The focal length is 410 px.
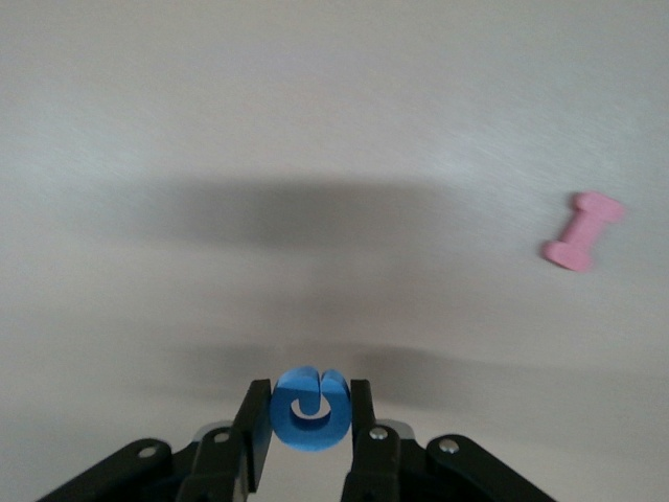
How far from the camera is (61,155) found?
0.665ft

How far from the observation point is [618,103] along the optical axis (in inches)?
6.34

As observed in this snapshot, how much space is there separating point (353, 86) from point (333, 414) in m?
0.14

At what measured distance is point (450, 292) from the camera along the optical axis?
18.2 centimetres

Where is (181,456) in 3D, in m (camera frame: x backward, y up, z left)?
(-0.115, -0.059, 0.045)

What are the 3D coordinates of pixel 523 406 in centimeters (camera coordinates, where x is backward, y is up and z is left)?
(-18.4, -7.0, -8.5)

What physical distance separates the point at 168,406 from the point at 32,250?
0.361 feet

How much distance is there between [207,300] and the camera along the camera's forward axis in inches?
7.94

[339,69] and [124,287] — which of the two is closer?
[339,69]

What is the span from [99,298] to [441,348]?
0.577ft

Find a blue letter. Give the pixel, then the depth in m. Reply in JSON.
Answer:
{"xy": [307, 409], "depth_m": 0.144}

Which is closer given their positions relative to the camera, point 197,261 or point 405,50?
point 405,50

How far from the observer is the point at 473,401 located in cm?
18.7

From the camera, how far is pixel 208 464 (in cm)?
10.0

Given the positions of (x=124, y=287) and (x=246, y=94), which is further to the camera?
(x=124, y=287)

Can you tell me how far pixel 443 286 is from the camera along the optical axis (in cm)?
18.3

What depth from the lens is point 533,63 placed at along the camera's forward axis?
164mm

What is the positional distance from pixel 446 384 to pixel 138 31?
219mm
